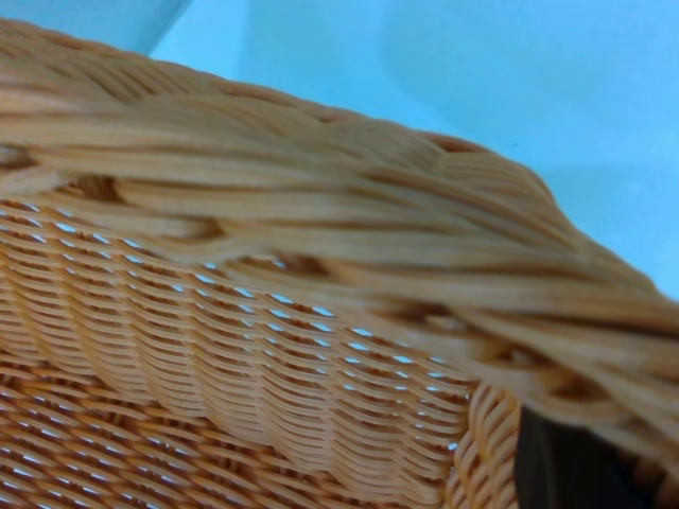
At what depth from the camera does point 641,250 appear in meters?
0.269

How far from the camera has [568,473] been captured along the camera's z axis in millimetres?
97

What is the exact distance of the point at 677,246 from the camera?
260 mm

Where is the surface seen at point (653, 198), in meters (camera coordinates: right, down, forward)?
(0.129, -0.025, 0.263)

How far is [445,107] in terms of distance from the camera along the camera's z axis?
0.314 m

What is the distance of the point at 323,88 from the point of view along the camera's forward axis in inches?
14.12

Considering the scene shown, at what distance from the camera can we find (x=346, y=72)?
0.347 metres

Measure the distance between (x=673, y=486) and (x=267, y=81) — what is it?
331 mm

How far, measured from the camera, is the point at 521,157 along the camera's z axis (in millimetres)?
294

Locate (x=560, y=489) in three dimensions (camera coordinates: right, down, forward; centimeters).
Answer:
(3.2, 3.3, 9.2)

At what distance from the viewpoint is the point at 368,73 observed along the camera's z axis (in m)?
0.338

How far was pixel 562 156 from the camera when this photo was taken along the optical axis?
0.924 ft

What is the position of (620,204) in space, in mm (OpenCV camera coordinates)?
(119, -23, 271)
